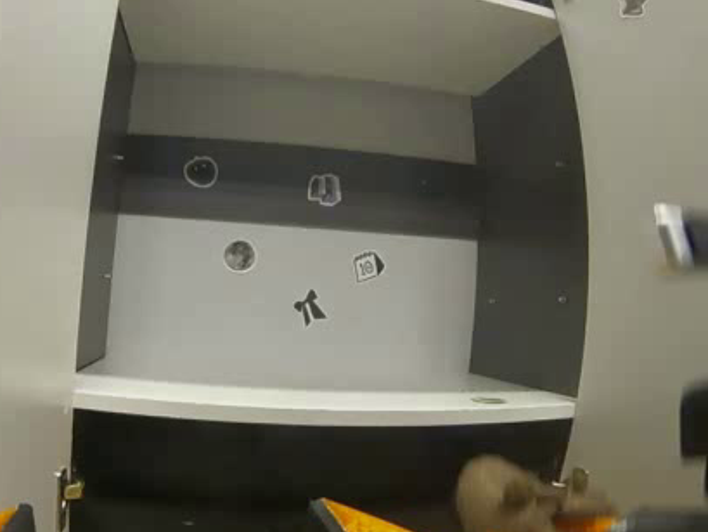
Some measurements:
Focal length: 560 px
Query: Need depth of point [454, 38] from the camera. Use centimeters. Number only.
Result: 62.2
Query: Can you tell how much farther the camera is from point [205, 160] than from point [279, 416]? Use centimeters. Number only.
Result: 26.9
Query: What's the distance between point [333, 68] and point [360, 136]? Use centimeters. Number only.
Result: 11.2
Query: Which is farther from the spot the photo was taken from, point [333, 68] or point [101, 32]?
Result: point [333, 68]
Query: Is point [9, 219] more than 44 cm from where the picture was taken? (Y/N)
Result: N
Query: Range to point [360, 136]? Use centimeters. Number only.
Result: 74.2
